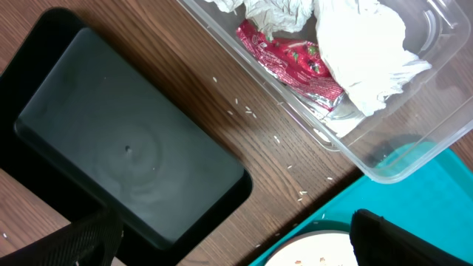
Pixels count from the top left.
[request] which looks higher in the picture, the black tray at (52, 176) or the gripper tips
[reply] The black tray at (52, 176).
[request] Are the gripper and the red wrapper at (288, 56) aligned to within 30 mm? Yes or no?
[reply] No.
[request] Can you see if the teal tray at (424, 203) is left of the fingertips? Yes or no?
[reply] No.
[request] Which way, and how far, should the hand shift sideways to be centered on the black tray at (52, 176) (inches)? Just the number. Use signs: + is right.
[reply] -9
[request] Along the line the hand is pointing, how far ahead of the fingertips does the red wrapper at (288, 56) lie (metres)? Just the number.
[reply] 0.17
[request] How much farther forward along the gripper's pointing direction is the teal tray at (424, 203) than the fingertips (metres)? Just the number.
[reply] 0.15
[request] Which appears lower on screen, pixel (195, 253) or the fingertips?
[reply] Pixel (195, 253).
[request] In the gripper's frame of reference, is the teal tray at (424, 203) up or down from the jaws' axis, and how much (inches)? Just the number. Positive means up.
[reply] -5
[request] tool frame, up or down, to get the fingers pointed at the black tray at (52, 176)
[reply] down
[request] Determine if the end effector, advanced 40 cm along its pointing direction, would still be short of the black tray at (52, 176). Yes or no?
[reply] No.
